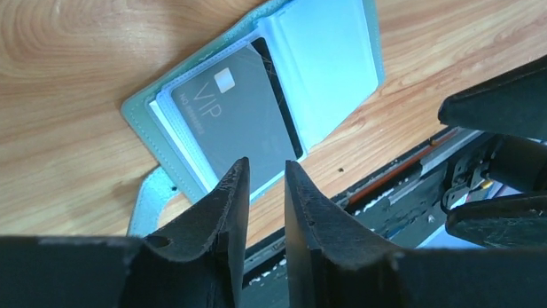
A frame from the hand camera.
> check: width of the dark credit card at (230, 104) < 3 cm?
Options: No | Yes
No
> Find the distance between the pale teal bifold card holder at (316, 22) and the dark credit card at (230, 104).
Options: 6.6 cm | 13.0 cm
6.6 cm
